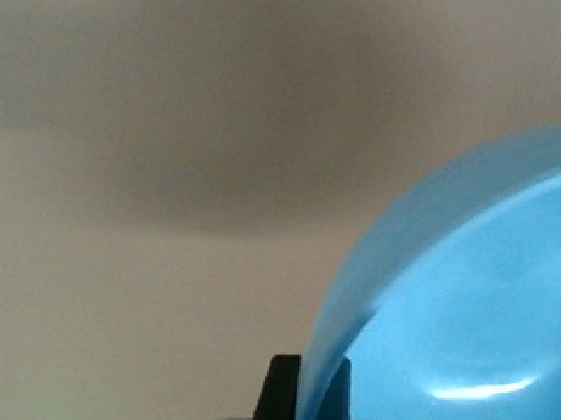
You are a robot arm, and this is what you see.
**Question:** Check whether the distance from the camera to point x=527, y=363 exceeds 40cm. Format: JSON
**Answer:** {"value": false}

**Question:** Quick one: depth of point x=466, y=230? Give it in centimeters. Format: JSON
**Answer:** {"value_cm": 11}

**Question:** Distance, point x=459, y=14 to point x=466, y=230? Give it in centimeters. Format: JSON
**Answer:** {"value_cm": 16}

**Question:** Tell me the distance from the viewpoint to point x=539, y=342. Give it in centimeters. Format: JSON
**Answer:** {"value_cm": 19}

**Question:** Check which of point x=459, y=14 and point x=131, y=165 is farther from the camera. Format: JSON
**Answer:** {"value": "point x=131, y=165"}

**Question:** need distance point x=172, y=242 to point x=131, y=165
Give it in centimeters. Format: JSON
**Answer:** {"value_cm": 5}

